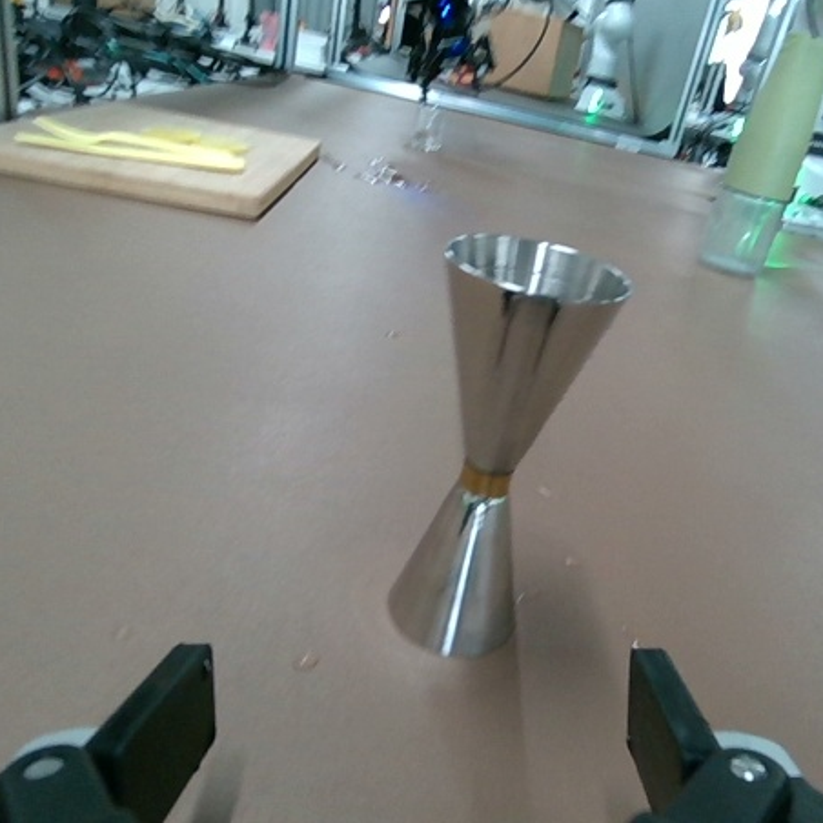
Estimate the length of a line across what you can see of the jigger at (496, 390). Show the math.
Physical span: about 12.2 cm
Edge pixels: (411, 638), (548, 242)
Apparent span = sqrt((548 - 411)^2 + (638 - 242)^2) = 419 px
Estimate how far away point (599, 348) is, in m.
0.467
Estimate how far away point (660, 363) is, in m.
0.466
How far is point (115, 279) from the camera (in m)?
0.402
